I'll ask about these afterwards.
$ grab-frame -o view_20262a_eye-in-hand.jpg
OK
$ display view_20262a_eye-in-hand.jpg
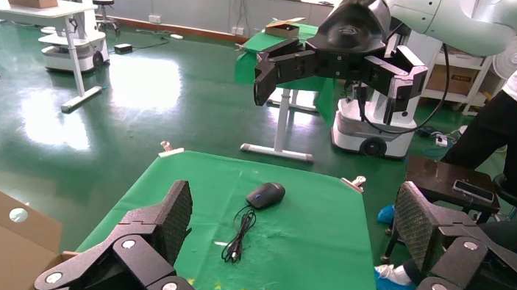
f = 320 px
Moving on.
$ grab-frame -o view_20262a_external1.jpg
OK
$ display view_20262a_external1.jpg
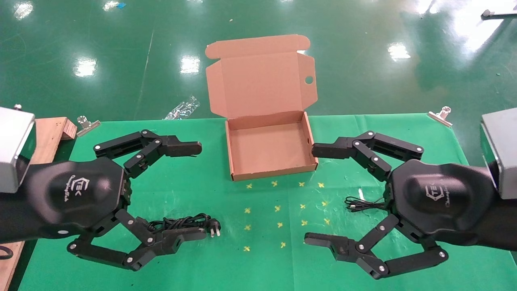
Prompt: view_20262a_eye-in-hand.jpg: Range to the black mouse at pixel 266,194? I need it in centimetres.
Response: Somewhere near 76.4 centimeters.

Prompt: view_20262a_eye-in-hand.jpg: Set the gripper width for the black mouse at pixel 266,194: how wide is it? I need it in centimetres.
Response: About 5.7 centimeters.

